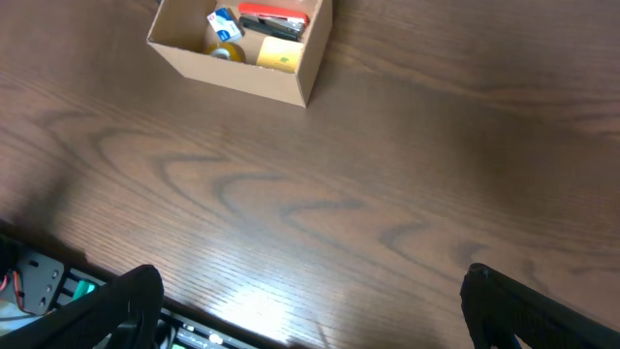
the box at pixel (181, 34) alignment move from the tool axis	Left: 17 cm, then up: 7 cm
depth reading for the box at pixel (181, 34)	42 cm
